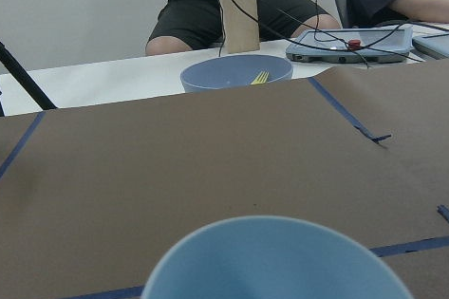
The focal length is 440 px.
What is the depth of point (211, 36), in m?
1.449
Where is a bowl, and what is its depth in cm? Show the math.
Position in the image: (232, 71)
Endpoints: (180, 77), (290, 63)
Size in the image = √((290 - 180)² + (77 - 63)²) = 111 px
Physical size ≈ 19.6 cm
Distance from the camera = focal length · physical size / size in the image = 440 · 19.6 / 111 = 77.7 cm
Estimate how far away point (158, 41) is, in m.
1.342
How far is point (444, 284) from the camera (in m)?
0.283
